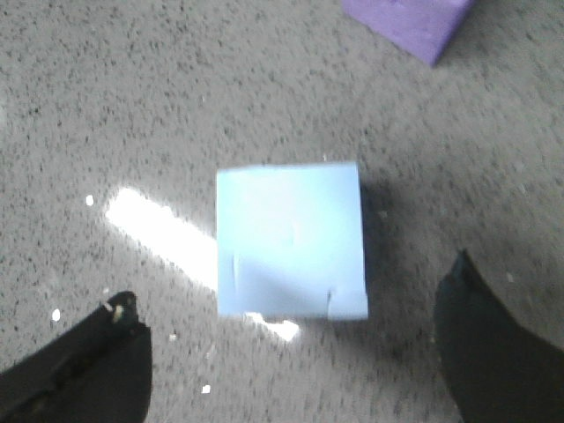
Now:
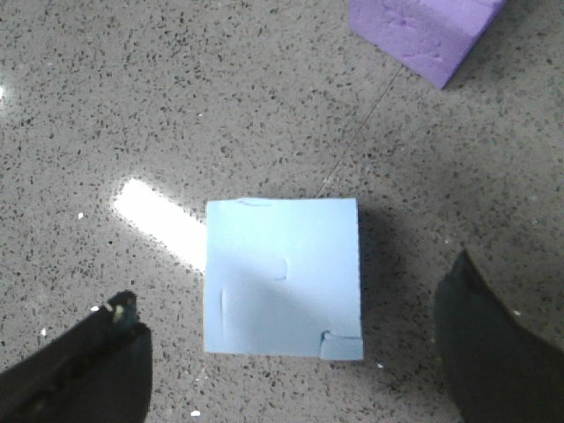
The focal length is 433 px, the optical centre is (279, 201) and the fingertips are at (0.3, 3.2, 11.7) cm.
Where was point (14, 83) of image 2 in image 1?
[21, 74]
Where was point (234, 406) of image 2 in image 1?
[244, 379]
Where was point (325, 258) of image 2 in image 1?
[329, 220]
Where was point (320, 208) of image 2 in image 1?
[323, 173]
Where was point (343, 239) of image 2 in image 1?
[345, 201]
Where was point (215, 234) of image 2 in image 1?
[225, 201]
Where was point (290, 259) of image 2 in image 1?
[297, 222]
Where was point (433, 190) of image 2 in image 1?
[426, 163]
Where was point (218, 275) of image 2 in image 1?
[230, 240]
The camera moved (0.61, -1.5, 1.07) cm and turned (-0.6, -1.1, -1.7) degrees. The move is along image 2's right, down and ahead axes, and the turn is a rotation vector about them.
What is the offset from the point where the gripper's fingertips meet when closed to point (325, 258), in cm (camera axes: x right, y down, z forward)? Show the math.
Same point in image 1: (329, 220)
Lens distortion: small
Corrected for the turn = (329, 220) rotated by (0.6, 1.1, 1.7) degrees = (337, 217)
Parallax in y = 217 - 258 = -41 px
Pixels from centre = 217 - 201 = 16 px
Depth = (focal length * move down - pixels from centre * move ahead) / parallax = (433 * (-1.5) - 16 * 1.07) / (-41) = (-649.5 - 17.12) / (-41) = -666.62 / (-41) = 16.3 cm
Right of the camera = (x - centre x) * depth / focal length = (325 - 279) * 16.3 / 433 = 1.7 cm
Down from the camera = (y - centre y) * depth / focal length = (258 - 201) * 16.3 / 433 = 2.1 cm
Offset = (right, down, depth) - fingertips = (1.7, 2.1, 16.3) - (0.3, 3.2, 11.7) = (1.4, -1.1, 4.6) cm
Between the fingers? no
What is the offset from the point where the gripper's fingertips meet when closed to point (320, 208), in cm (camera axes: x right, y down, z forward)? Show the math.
Same point in image 1: (323, 173)
Lens distortion: small
Corrected for the turn = (323, 173) rotated by (0.6, 1.1, 1.7) degrees = (332, 170)
Parallax in y = 170 - 208 = -38 px
Pixels from centre = 170 - 201 = -31 px
Depth = (focal length * move down - pixels from centre * move ahead) / parallax = (433 * (-1.5) - (-31) * 1.07) / (-38) = (-649.5 - (-33.17)) / (-38) = -616.33 / (-38) = 16.2 cm
Right of the camera = (x - centre x) * depth / focal length = (320 - 279) * 16.2 / 433 = 1.5 cm
Down from the camera = (y - centre y) * depth / focal length = (208 - 201) * 16.2 / 433 = 0.3 cm
Offset = (right, down, depth) - fingertips = (1.5, 0.3, 16.2) - (0.3, 3.2, 11.7) = (1.2, -2.9, 4.5) cm
Between the fingers? no
